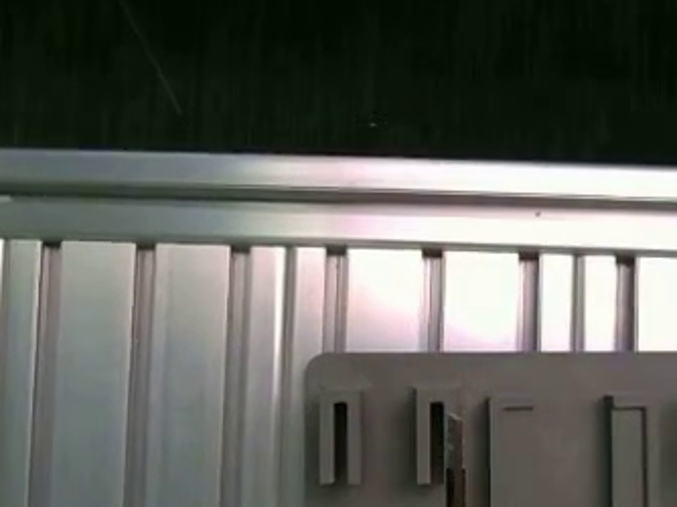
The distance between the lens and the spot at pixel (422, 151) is 113.9cm.
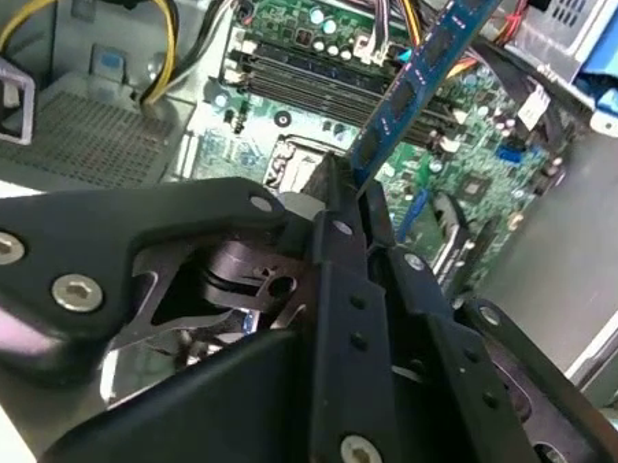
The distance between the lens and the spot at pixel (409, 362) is 9.9cm.
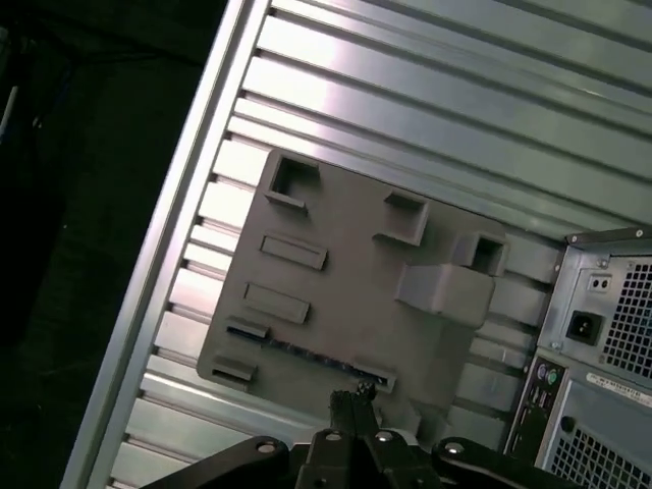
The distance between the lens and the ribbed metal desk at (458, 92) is 36.1cm.
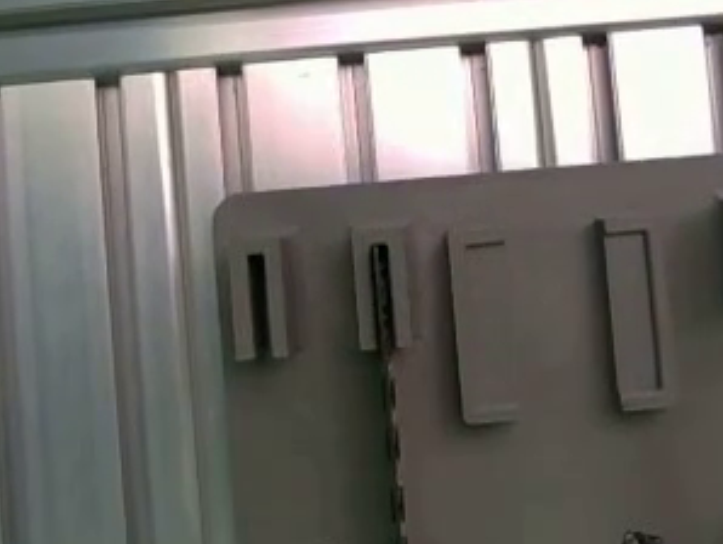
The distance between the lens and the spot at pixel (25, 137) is 30.9cm.
